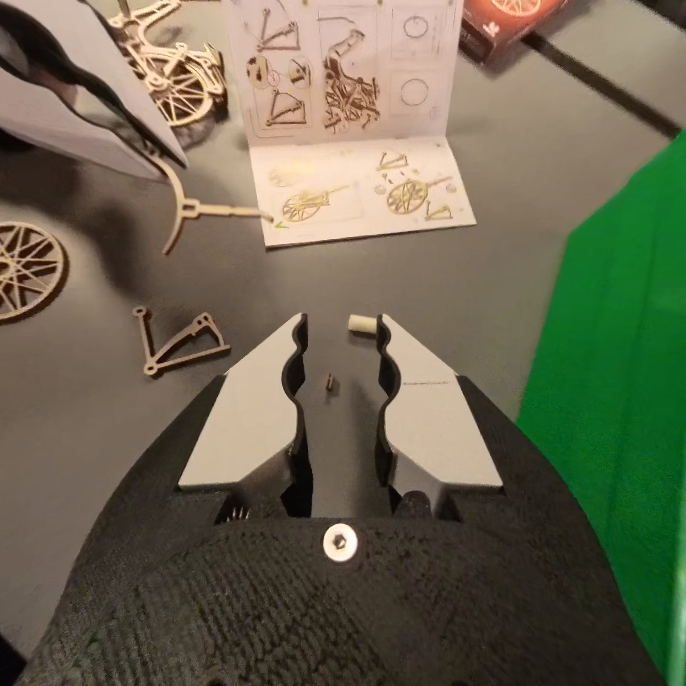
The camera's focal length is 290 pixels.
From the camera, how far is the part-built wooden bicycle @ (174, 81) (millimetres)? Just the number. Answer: 215
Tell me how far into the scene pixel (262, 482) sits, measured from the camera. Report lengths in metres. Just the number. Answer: 0.066
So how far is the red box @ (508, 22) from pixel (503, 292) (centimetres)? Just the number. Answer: 26.5
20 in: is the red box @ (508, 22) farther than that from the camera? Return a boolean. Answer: false
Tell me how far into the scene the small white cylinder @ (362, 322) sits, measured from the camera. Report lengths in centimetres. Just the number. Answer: 18.7
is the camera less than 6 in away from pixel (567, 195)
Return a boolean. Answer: false
